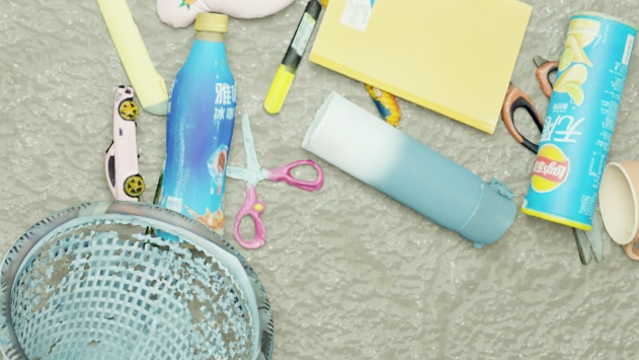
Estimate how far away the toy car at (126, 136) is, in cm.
88.0
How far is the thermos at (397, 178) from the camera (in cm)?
92.2
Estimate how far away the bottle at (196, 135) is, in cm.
88.0
